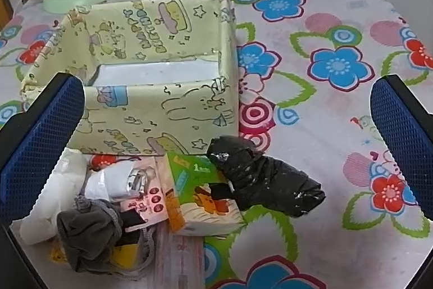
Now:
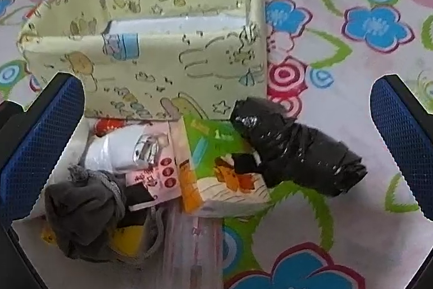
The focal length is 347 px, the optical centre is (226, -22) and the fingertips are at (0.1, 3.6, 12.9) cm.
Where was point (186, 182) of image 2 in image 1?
[171, 207]
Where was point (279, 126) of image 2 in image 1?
[247, 160]
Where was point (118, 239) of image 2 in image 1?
[116, 255]
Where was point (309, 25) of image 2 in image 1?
[278, 67]
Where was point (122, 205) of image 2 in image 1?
[119, 227]
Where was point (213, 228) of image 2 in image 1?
[195, 245]
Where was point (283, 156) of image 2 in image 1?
[252, 184]
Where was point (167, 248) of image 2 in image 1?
[158, 262]
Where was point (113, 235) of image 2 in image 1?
[113, 252]
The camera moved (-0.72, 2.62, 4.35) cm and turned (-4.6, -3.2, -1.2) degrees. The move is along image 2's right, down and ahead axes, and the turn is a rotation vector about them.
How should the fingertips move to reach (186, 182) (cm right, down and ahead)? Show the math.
In image 1: (171, 207)
Lens distortion: too large to triangulate
Depth by eye ≈ 18.6 cm
Right of the camera ≈ -2.5 cm
Down from the camera ≈ 12.6 cm
From the fingertips = (right, down, depth) - fingertips = (-2.5, 12.6, 18.6) - (0.1, 3.6, 12.9) = (-2.6, 9.0, 5.7) cm
Would closing now pinch that exact spot? no
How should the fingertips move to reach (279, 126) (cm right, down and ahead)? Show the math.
In image 1: (247, 160)
Lens distortion: too large to triangulate
Depth by eye ≈ 21.7 cm
Right of the camera ≈ 3.6 cm
Down from the camera ≈ 10.0 cm
From the fingertips = (right, down, depth) - fingertips = (3.6, 10.0, 21.7) - (0.1, 3.6, 12.9) = (3.5, 6.4, 8.8) cm
Would closing now pinch that exact spot? no
